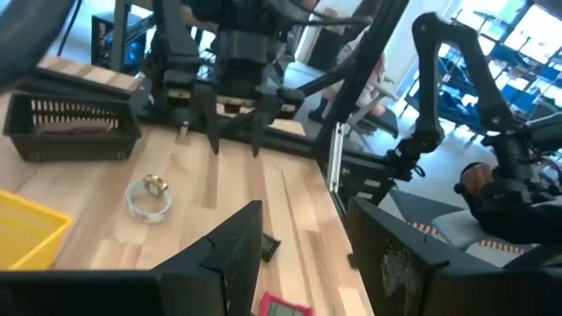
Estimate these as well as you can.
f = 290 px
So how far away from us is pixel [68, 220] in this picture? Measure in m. 0.278
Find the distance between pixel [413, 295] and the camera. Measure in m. 0.064
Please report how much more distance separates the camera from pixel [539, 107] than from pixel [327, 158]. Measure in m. 3.213
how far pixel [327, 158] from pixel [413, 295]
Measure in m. 0.607
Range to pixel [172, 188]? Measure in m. 0.444
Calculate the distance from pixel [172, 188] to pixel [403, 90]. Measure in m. 3.908
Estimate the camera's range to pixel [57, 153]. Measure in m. 0.390
